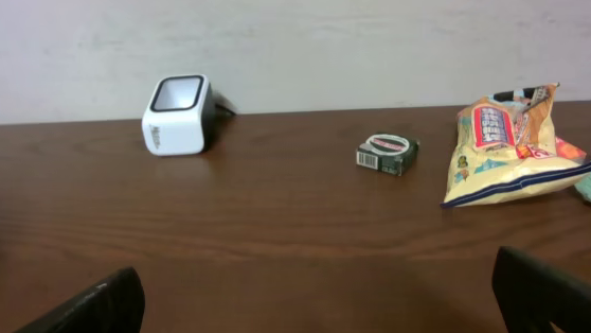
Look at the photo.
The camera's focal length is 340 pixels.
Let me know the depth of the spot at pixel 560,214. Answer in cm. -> 34.1 centimetres
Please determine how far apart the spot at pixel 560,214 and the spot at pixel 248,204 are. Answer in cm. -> 33.4 centimetres
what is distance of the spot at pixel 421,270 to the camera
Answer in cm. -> 30.0 centimetres
